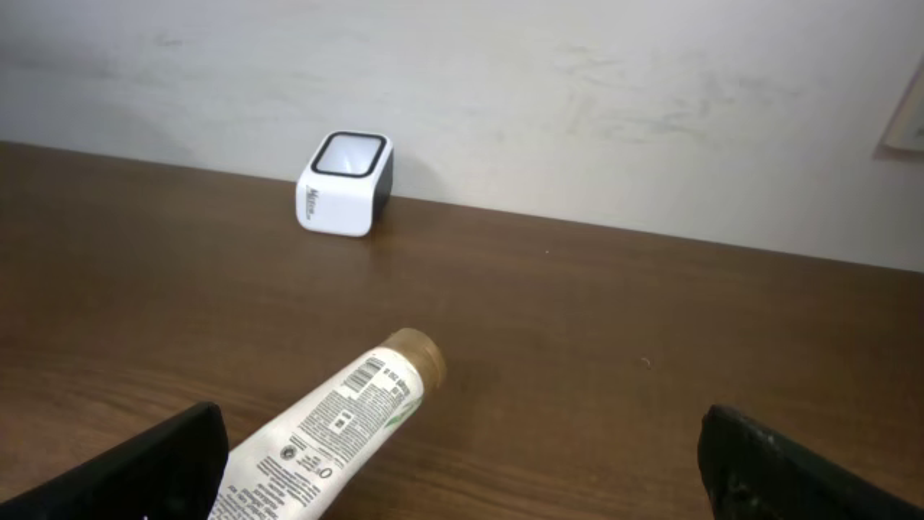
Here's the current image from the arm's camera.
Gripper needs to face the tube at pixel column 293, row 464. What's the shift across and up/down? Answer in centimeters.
Left 8.4 centimeters / down 12.3 centimeters
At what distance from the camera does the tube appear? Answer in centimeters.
~23.8 centimeters
